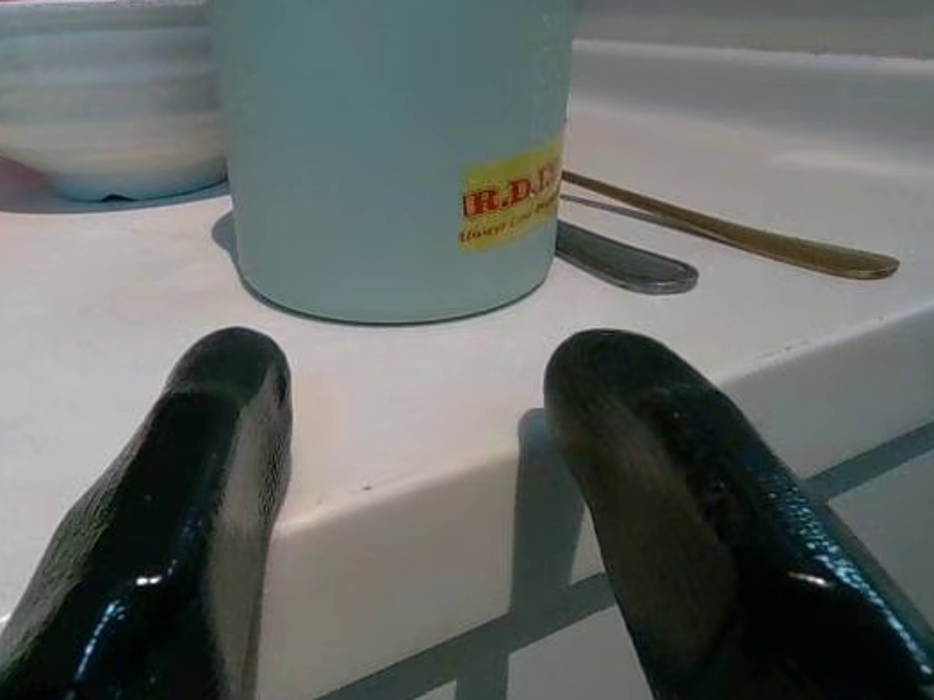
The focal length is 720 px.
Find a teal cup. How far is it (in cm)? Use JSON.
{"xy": [394, 29], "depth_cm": 13.0}
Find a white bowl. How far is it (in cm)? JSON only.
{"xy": [93, 91], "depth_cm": 22.1}
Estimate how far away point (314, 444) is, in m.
0.117
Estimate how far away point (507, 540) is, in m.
0.119
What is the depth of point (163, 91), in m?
0.227
